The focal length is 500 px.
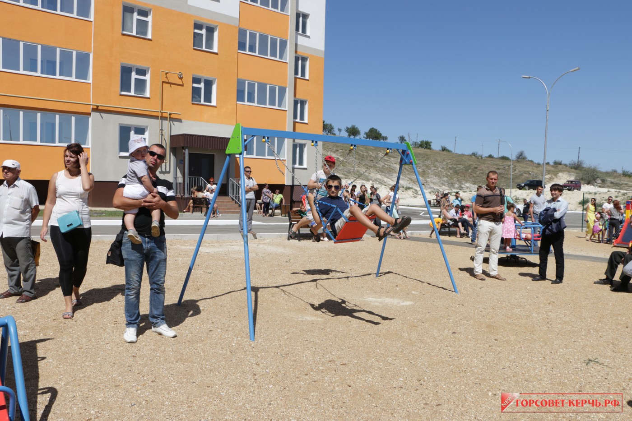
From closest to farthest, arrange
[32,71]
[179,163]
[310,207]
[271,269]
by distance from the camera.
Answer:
[310,207]
[271,269]
[32,71]
[179,163]

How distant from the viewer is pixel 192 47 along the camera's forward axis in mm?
24891

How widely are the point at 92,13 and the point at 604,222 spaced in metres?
23.0

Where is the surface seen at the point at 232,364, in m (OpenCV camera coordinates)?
(-0.79, 1.46, 4.71)

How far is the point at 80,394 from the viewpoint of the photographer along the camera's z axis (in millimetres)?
3947

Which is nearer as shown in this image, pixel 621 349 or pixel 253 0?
pixel 621 349

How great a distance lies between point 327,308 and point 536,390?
10.5ft

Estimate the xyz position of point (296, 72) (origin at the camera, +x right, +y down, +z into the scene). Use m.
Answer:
(-1.15, -8.26, 29.73)

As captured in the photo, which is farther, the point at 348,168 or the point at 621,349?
the point at 348,168

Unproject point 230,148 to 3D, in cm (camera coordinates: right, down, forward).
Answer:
(-112, -81, 649)

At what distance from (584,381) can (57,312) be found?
5794 millimetres

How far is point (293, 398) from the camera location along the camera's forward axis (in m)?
4.00

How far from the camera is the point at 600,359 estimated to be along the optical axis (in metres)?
5.10

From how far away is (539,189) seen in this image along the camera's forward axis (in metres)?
15.4

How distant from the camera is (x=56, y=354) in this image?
475cm

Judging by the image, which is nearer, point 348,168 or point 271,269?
point 271,269

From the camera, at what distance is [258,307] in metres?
6.79

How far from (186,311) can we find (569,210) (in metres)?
48.8

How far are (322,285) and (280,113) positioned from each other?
831 inches

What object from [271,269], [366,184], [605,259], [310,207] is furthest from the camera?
[366,184]

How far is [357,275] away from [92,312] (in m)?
4.82

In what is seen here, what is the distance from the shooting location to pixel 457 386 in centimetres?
434

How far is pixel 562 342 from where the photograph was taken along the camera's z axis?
18.5 feet
